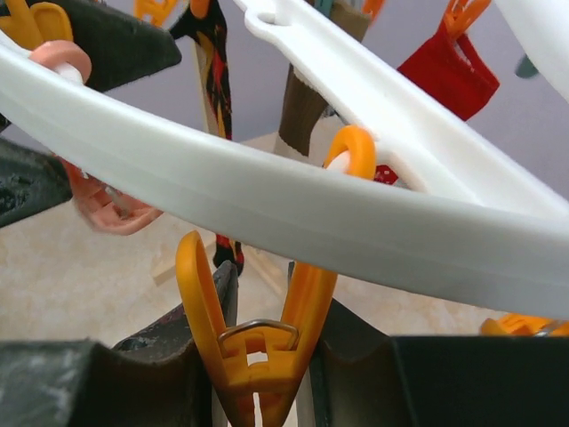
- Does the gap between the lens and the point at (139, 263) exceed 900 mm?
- No.
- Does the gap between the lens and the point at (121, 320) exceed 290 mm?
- Yes.
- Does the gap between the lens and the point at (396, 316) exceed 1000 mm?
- No.
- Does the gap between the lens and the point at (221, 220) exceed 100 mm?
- No.
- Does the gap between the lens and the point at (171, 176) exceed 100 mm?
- No.
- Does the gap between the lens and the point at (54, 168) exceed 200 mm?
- No.
